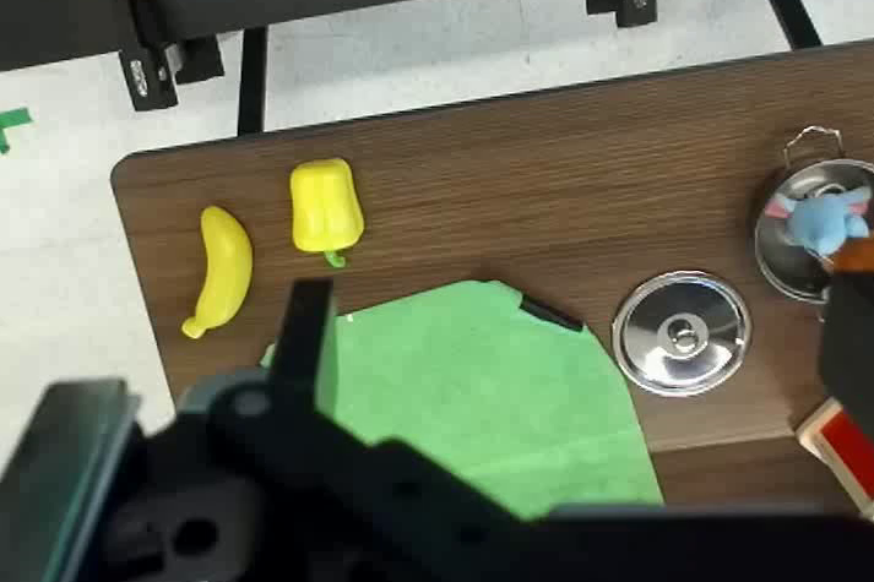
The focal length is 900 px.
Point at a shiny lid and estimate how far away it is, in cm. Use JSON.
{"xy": [680, 335], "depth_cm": 62.7}
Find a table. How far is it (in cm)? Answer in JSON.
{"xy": [530, 172], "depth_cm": 60.0}
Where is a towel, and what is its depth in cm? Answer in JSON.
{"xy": [481, 381], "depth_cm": 64.1}
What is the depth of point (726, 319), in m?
0.623
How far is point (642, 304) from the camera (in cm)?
62.1
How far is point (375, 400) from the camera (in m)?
0.660
